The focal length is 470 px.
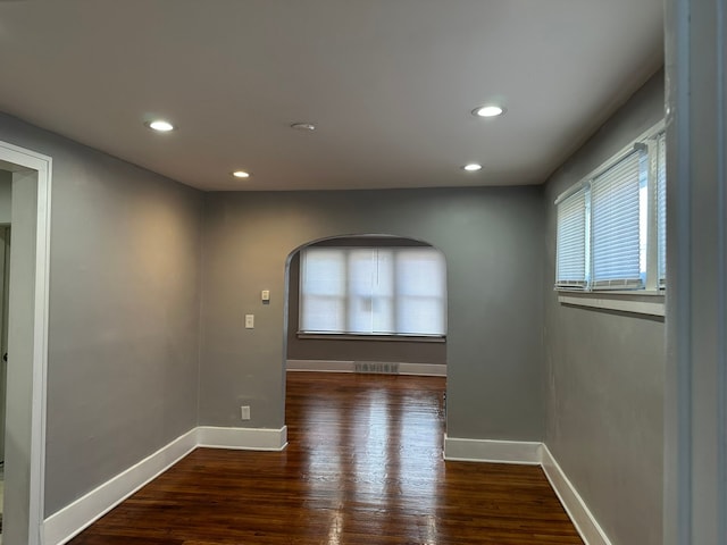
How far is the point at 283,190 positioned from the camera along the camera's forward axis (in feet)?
14.3

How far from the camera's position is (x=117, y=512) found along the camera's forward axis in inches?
123

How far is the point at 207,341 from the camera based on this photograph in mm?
4445

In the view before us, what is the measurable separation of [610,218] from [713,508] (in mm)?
2185

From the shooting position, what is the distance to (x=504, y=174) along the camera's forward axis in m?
3.67

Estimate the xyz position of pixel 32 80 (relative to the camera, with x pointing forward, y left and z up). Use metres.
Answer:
(2.00, 1.40, 0.82)

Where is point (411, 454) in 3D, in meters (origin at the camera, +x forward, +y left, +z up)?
(4.25, -0.43, -1.64)

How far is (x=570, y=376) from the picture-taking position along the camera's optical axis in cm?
313

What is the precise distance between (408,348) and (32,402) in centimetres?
623

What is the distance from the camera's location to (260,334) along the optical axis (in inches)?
173

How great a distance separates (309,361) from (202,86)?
6.86 metres

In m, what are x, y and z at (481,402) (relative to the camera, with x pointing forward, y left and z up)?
(4.11, -1.02, -1.13)

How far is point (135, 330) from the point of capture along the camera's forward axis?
136 inches

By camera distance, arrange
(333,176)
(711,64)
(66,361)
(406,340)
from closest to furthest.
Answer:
1. (711,64)
2. (66,361)
3. (333,176)
4. (406,340)

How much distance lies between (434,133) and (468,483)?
2631mm

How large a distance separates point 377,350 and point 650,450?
6456 mm

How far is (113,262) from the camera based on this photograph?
10.5 ft

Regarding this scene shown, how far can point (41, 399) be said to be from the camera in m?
2.60

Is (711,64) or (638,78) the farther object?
(638,78)

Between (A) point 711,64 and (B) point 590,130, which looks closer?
(A) point 711,64

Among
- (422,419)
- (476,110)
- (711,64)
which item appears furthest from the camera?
(422,419)

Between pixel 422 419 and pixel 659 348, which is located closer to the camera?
pixel 659 348

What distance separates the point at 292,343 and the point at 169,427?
181 inches
